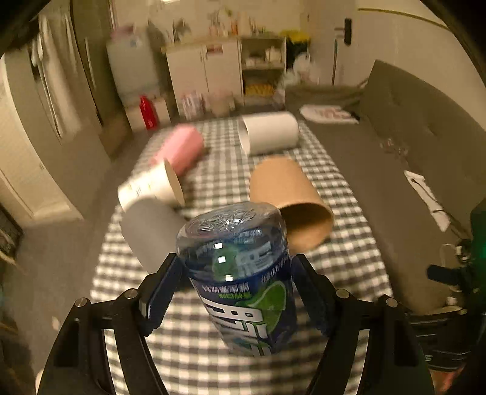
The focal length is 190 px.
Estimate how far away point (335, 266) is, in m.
0.187
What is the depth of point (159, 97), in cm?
149.3
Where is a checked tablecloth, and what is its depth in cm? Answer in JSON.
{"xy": [343, 243], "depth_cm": 20.5}
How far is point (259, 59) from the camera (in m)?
1.513
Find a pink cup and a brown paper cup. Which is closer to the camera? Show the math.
Pink cup: pixel (182, 149), depth ≈ 28.9 cm
Brown paper cup: pixel (292, 200), depth ≈ 14.8 cm
Comparison: 14.8 < 28.9
Answer: brown paper cup
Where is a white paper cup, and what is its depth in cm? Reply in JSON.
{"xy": [152, 185], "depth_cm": 21.7}
